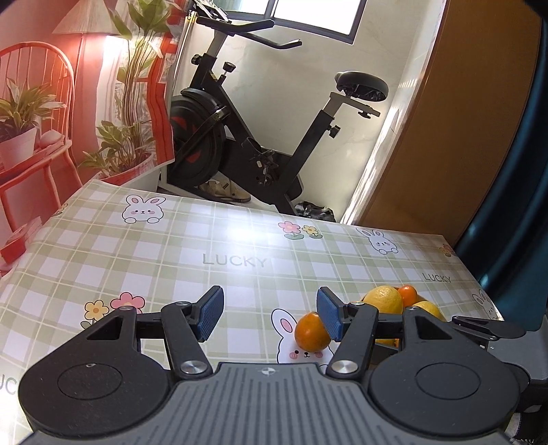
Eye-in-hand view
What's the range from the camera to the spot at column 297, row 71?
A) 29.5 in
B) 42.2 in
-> B
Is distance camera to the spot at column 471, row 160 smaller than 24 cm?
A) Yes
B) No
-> B
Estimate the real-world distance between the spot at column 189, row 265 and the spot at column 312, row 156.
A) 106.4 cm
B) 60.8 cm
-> A
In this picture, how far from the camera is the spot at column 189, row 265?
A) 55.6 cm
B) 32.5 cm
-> B
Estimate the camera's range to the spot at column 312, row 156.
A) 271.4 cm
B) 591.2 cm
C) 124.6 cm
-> C
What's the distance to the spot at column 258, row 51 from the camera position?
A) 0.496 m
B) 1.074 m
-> B
